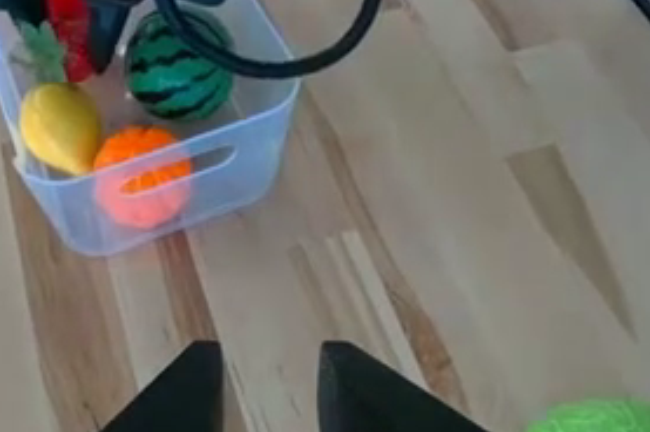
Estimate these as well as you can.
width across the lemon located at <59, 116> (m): 0.042
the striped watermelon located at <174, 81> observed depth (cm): 40.3
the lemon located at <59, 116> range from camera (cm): 38.7
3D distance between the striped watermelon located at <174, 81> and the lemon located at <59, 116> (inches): 2.5
